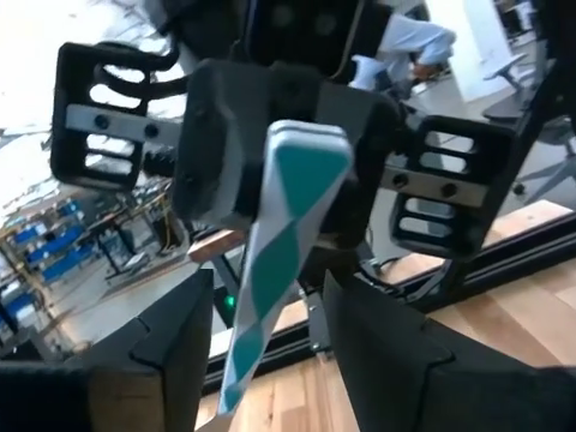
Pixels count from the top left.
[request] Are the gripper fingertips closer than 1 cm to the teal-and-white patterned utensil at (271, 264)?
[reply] No.
